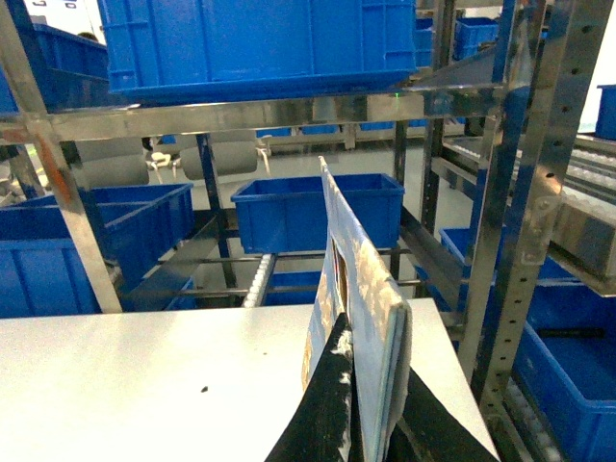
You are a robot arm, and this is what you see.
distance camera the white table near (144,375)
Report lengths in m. The depth is 0.553 meters.
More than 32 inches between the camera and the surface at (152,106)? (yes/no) No.
